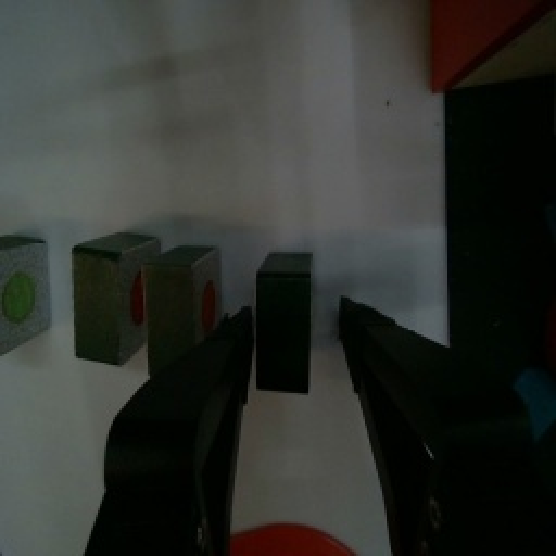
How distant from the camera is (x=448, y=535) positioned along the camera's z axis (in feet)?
0.230

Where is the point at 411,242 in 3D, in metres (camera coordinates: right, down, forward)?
(0.061, -0.013, 0.158)

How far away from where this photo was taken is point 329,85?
15.2cm

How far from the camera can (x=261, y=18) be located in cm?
15.0

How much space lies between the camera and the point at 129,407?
0.253 ft

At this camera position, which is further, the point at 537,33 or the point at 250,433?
the point at 250,433

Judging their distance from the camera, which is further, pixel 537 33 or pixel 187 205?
pixel 187 205

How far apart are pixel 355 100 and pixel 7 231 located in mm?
184

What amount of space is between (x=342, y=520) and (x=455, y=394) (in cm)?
13.5

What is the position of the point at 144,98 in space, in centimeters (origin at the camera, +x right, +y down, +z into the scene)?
(-6.5, -6.4, 16.0)

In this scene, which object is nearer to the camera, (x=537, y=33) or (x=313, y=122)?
(x=537, y=33)

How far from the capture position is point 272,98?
0.508ft

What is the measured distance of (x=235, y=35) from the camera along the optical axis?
15.2 cm

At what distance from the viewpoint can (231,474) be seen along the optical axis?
0.347 feet

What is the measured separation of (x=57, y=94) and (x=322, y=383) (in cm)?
16.9

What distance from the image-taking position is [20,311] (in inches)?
6.49

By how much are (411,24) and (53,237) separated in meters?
0.190

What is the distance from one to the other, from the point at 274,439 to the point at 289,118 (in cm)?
12.3

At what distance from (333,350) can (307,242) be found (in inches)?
1.70

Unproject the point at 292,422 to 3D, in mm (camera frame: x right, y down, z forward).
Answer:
(6, 57, 179)

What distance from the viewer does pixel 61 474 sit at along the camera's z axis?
0.199 metres
